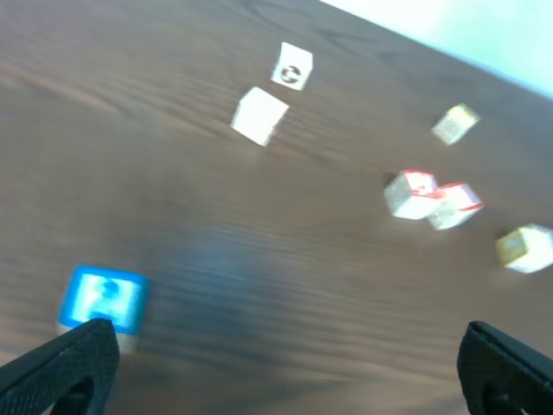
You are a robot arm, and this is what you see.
For the shortest reach from an image edge to the cube at (529, 248), should the arm enter from the right or left edge?
right

Listing the cube at (529, 248) and the block at (260, 110) by position from left to right, someone accidentally reversed the order. Which ended up last, the block at (260, 110) or the cube at (529, 248)?
the block

